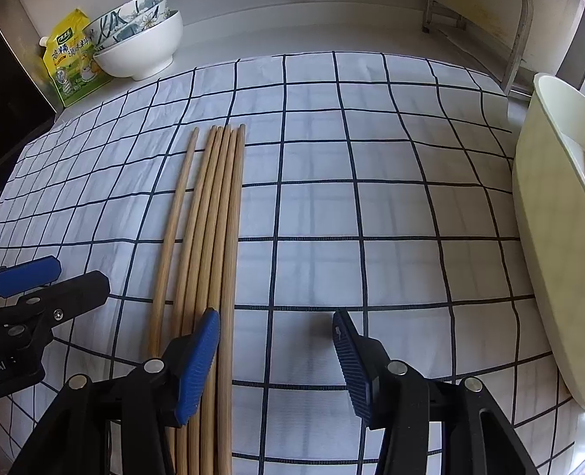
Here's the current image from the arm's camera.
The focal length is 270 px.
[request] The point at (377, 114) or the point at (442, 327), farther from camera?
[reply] point at (377, 114)
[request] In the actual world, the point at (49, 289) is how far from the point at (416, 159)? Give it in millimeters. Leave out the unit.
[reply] 223
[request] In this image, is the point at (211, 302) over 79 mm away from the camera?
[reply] yep
